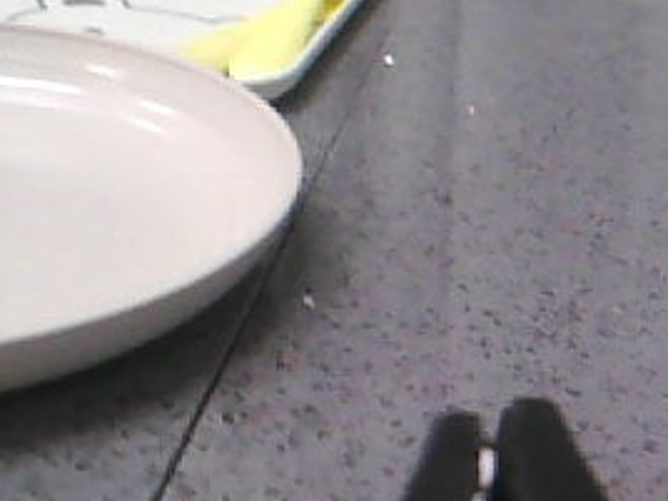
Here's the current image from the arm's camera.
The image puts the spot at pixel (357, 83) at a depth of 48.1 cm.
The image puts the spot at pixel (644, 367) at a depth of 31.2 cm.
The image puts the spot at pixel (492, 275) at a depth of 34.9 cm.
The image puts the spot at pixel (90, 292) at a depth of 31.6 cm.
